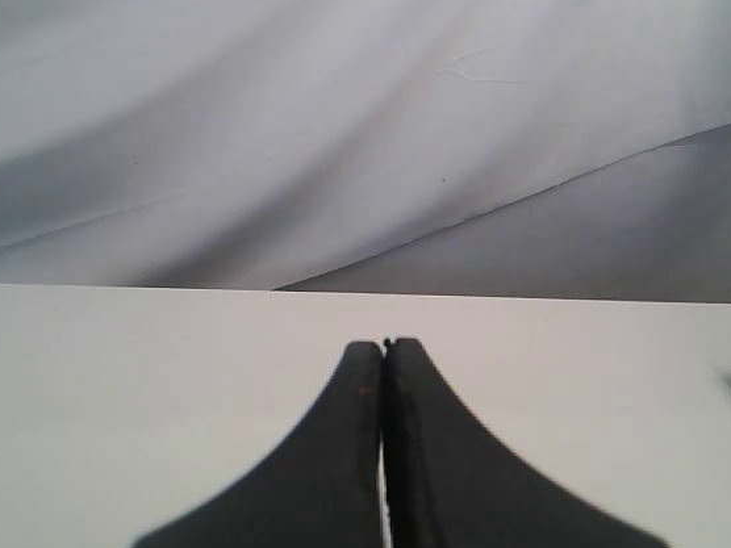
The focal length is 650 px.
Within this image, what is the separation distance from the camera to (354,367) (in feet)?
0.341

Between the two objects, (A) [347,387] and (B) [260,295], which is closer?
(A) [347,387]

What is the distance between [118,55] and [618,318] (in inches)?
26.60

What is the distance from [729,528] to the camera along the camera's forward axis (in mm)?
414

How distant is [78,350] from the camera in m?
0.588

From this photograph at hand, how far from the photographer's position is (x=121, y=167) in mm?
868

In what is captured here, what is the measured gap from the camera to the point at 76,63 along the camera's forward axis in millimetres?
818

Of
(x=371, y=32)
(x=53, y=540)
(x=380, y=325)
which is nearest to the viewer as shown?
(x=53, y=540)

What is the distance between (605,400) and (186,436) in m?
0.335

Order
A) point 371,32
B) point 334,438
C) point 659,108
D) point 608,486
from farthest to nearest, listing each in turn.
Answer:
point 659,108, point 371,32, point 608,486, point 334,438

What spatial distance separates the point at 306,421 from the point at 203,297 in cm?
63.4

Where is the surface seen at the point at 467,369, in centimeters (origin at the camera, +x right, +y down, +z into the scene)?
(9.1, 8.6, 58.3)

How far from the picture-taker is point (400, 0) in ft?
2.681

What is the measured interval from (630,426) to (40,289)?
1.932 feet

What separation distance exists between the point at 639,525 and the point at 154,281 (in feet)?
2.369

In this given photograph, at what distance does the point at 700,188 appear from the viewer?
3.175 ft

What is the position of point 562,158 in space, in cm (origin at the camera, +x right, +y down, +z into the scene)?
(28.6, -16.8, 93.0)

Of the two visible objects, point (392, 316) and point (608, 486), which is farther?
point (392, 316)

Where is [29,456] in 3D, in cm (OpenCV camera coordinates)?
(-22.9, 12.4, 45.8)

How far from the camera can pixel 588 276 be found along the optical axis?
40.20 inches

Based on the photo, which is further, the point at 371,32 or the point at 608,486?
the point at 371,32

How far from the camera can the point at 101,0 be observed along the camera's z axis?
2.613 ft

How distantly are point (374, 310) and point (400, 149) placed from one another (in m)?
0.299
